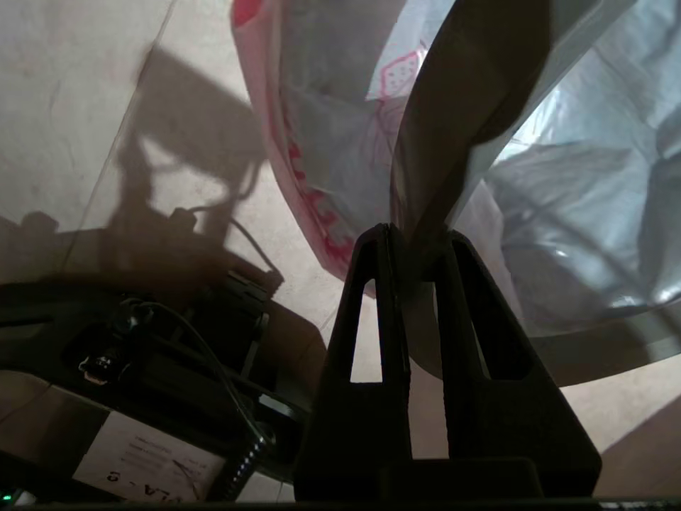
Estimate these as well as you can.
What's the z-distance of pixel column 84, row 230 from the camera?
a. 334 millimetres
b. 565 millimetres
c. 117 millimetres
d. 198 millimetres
b
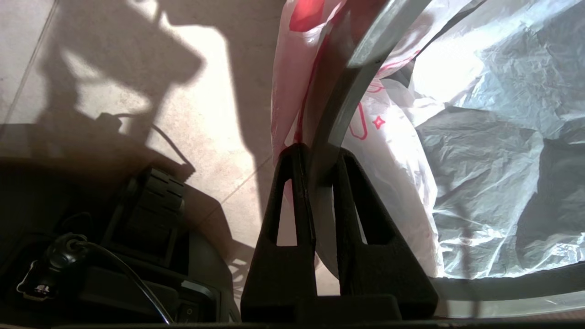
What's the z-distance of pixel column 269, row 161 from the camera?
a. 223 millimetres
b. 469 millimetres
b
